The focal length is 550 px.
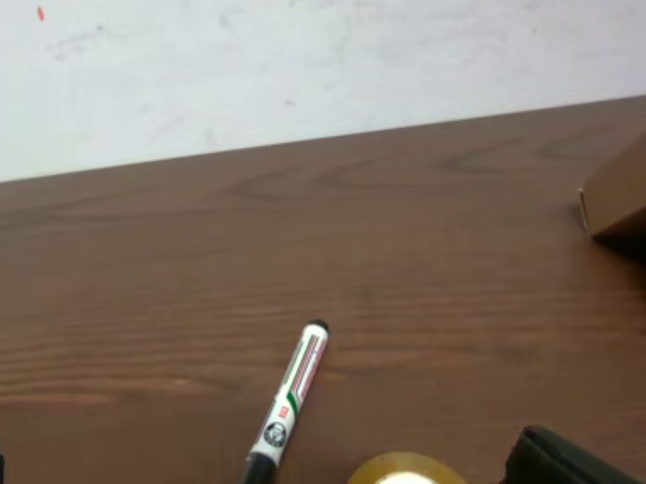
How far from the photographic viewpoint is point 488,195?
47.7cm

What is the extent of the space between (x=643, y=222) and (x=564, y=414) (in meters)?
0.14

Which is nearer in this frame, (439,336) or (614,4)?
(439,336)

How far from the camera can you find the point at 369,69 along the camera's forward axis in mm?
575

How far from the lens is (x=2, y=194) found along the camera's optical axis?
1.846ft

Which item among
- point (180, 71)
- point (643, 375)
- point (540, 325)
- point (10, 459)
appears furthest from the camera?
point (180, 71)

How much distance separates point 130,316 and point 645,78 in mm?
572

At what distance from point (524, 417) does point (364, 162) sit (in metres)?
0.32

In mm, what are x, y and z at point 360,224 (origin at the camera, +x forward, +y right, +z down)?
(455, 29, -14)

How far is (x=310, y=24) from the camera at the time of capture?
0.54 metres

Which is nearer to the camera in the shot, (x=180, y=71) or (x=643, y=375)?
(x=643, y=375)

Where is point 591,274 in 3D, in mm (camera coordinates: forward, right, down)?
(381, 173, 22)

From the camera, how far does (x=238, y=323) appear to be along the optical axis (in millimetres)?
359

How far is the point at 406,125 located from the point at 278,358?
14.27 inches

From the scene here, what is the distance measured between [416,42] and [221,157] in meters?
0.23

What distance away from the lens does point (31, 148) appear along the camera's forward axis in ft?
1.87

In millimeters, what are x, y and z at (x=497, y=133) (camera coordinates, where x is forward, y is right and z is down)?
(581, 172, -108)

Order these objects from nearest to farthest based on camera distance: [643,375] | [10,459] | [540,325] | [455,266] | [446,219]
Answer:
1. [10,459]
2. [643,375]
3. [540,325]
4. [455,266]
5. [446,219]

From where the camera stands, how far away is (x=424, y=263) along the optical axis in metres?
0.40

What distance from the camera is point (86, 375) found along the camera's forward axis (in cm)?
32.3

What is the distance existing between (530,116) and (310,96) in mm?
232

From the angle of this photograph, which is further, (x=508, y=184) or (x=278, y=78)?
(x=278, y=78)

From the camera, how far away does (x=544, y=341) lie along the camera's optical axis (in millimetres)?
330
